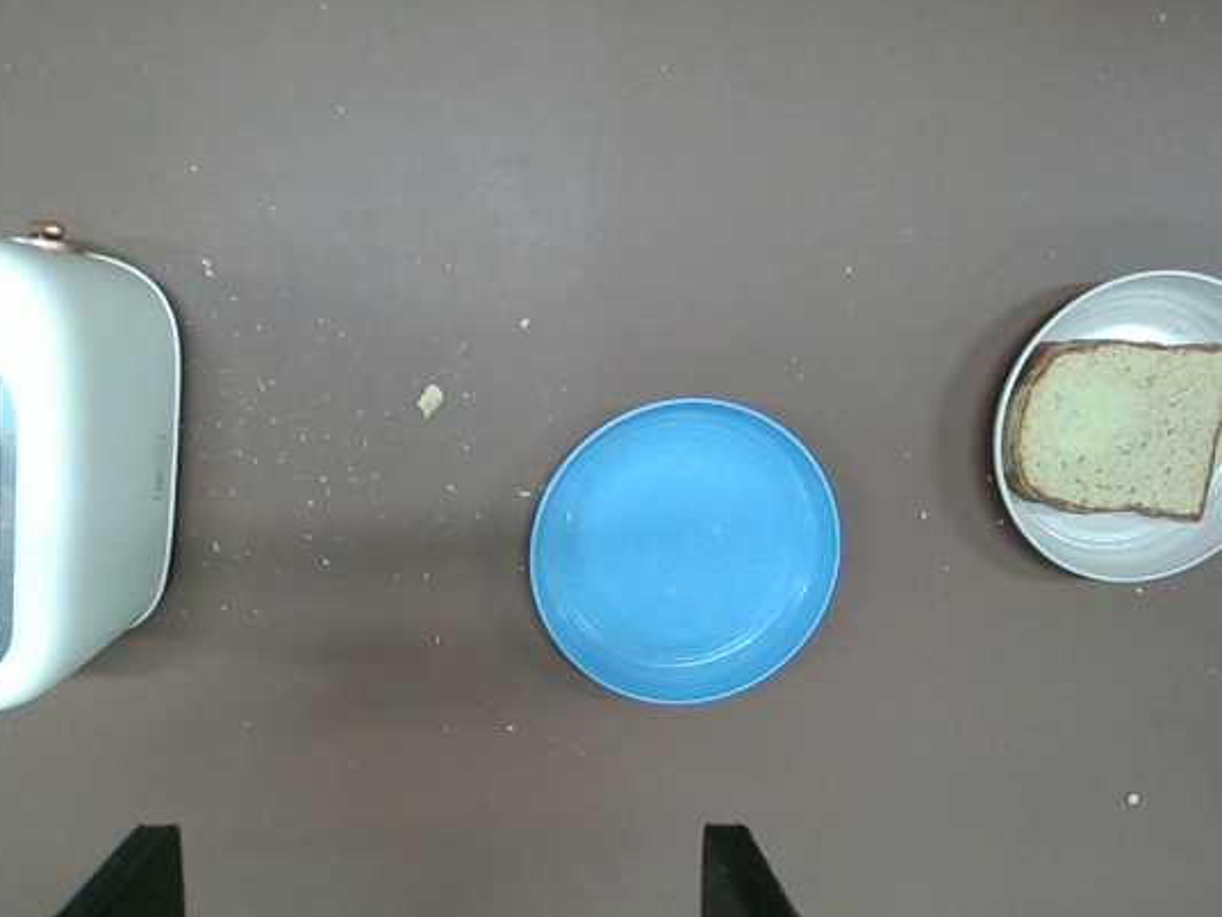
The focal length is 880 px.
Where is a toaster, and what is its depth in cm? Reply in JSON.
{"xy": [30, 347], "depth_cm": 38.2}
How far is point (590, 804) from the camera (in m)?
0.61
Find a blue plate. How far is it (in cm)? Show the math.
Pixel: (683, 547)
Opposite edges: (531, 550), (838, 550)
Apparent size = 838 - 531 = 307 px
True size ≈ 19.7 cm
Depth = focal length * true size / apparent size = 880 * 19.7 / 307 = 56.5 cm
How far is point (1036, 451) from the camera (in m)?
0.56
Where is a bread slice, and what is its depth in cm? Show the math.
Pixel: (1113, 426)
Opposite edges: (1110, 510), (1117, 341)
Apparent size = sqrt((1117 - 1110)^2 + (510 - 341)^2) = 169 px
True size ≈ 10.7 cm
Depth = focal length * true size / apparent size = 880 * 10.7 / 169 = 55.7 cm
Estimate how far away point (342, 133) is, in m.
0.52
